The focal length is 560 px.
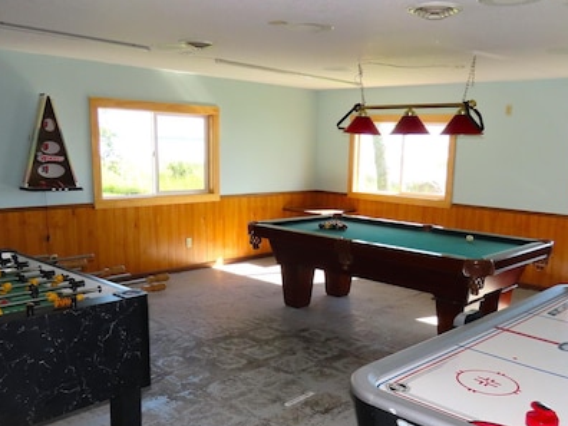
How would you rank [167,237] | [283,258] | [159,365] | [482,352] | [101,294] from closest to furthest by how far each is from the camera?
[482,352] < [101,294] < [159,365] < [283,258] < [167,237]

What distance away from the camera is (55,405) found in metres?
2.14

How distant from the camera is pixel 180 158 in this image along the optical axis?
22.4 ft

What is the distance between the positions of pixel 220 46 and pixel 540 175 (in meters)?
3.65

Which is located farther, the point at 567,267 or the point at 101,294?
the point at 567,267

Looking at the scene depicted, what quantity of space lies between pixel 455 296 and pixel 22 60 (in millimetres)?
4380

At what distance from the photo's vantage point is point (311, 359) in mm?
3963

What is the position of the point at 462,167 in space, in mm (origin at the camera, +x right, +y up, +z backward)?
(2127, 542, -6606)

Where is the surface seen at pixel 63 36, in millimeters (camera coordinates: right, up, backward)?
(-1611, 1287, -4414)

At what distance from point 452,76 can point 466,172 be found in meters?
1.21

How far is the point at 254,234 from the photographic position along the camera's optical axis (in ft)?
17.3

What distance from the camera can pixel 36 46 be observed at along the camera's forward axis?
5056mm

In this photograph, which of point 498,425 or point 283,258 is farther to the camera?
point 283,258

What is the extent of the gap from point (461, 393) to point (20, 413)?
1.56 metres

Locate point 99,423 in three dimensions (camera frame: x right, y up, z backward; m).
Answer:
(-1.00, -1.15, -3.07)

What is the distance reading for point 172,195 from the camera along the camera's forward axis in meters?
6.70

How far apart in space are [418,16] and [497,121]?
345cm

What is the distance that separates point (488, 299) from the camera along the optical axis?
4.32 metres

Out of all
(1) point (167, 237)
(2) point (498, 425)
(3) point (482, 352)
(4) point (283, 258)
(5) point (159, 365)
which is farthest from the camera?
(1) point (167, 237)

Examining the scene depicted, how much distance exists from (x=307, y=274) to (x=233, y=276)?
5.44ft

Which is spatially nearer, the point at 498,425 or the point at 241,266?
the point at 498,425

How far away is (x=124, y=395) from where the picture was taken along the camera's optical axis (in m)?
2.36

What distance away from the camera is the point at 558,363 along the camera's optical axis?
174 cm
